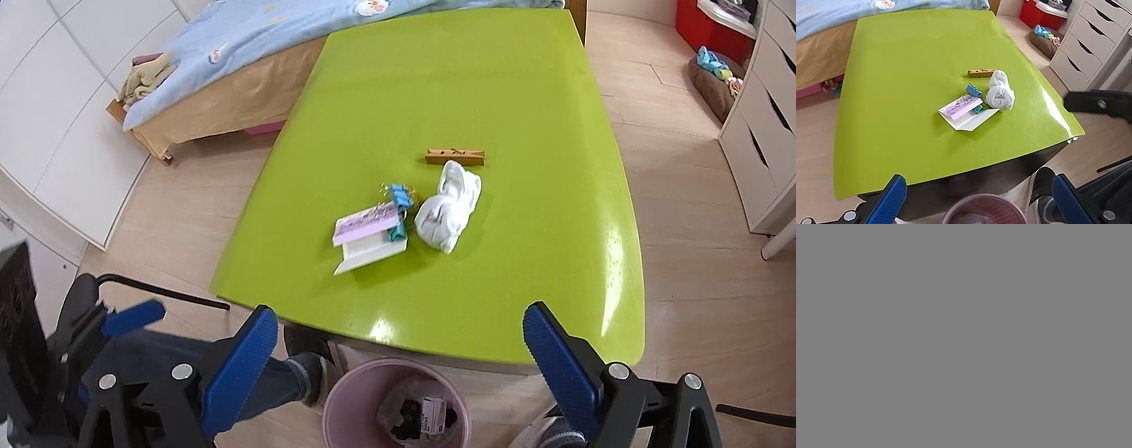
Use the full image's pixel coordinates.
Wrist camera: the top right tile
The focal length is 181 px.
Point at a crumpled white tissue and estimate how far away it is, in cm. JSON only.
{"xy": [1000, 94], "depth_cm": 29.9}
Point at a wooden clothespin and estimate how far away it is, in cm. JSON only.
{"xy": [981, 73], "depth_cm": 35.0}
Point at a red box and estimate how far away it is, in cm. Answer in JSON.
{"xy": [1042, 14], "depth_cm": 136.3}
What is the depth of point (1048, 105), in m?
0.360
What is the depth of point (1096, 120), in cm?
100.1
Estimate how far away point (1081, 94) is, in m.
0.130
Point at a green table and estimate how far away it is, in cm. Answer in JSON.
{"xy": [906, 81], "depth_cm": 31.0}
